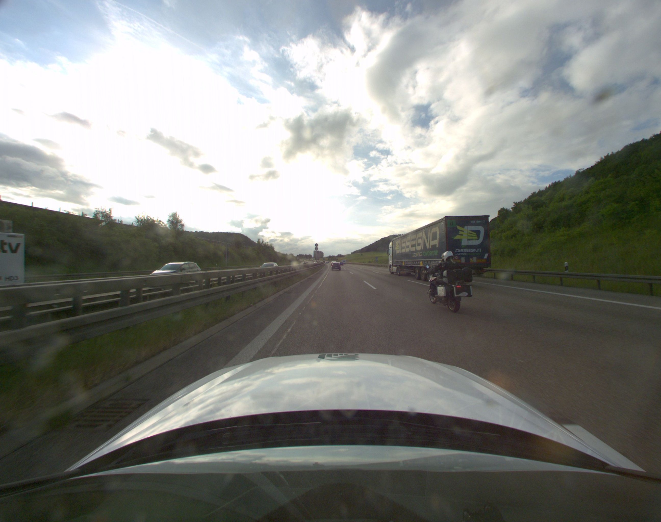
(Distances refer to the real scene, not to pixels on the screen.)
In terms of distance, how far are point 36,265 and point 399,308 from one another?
16.9 meters

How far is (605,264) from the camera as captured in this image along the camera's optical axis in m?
15.5

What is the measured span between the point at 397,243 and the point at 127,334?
79.1 ft

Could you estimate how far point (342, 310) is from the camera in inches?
310

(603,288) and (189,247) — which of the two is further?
(189,247)

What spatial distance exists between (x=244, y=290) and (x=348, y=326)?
4.42 m

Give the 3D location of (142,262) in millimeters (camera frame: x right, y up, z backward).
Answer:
(-25725, -379, -32971)

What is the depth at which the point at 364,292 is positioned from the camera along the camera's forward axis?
12.3 m

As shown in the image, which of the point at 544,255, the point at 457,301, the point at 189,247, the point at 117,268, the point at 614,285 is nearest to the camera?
the point at 457,301

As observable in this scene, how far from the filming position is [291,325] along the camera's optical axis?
6023 millimetres

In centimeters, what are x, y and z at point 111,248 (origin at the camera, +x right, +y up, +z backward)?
(-2469, 123, -2730)

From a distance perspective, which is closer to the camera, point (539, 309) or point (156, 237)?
point (539, 309)

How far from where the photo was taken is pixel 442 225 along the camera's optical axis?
48.6ft

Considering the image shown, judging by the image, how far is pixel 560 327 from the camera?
5.43 m

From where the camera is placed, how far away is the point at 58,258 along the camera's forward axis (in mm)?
12782

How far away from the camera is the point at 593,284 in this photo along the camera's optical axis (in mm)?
13357

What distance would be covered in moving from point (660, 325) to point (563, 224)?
2847cm

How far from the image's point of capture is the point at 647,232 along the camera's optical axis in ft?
53.0

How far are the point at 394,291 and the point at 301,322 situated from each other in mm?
7056

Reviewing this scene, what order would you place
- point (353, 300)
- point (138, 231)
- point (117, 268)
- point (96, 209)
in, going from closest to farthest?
point (353, 300)
point (117, 268)
point (96, 209)
point (138, 231)

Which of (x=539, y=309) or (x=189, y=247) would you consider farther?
(x=189, y=247)

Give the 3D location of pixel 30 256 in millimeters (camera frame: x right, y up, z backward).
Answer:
(-14303, 143, -11616)

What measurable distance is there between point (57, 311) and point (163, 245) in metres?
39.4
